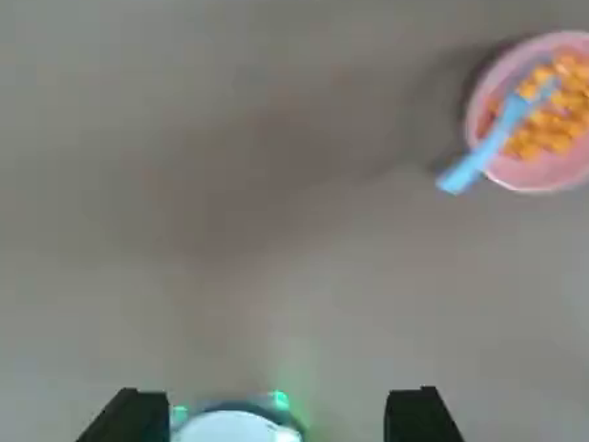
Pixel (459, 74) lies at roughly 442mm from the camera.
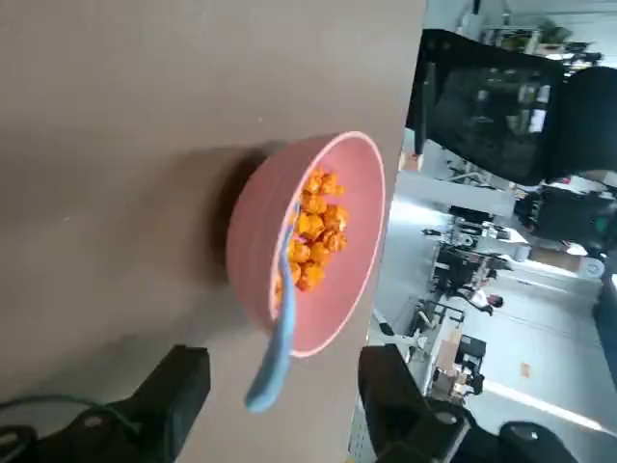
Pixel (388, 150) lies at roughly 445mm from the camera.
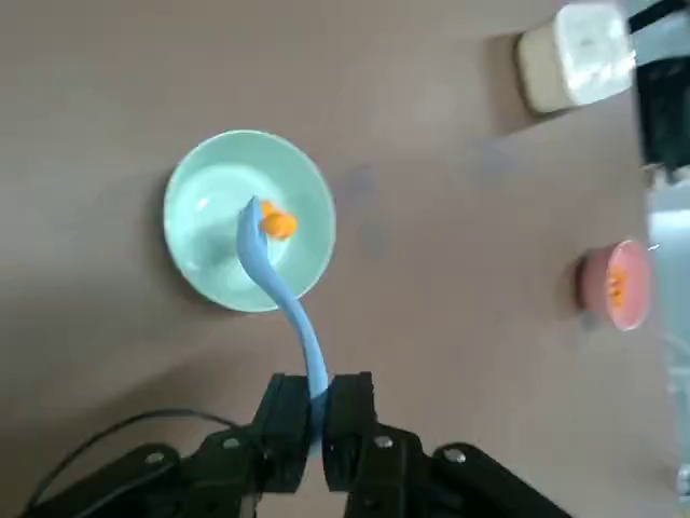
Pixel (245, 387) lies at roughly 318mm from the camera.
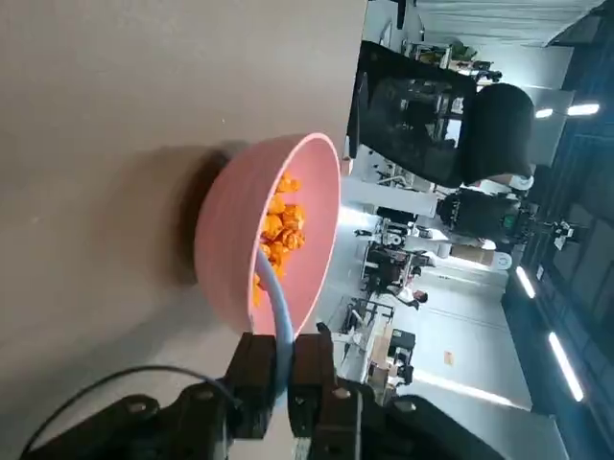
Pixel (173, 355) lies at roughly 223mm from the camera.
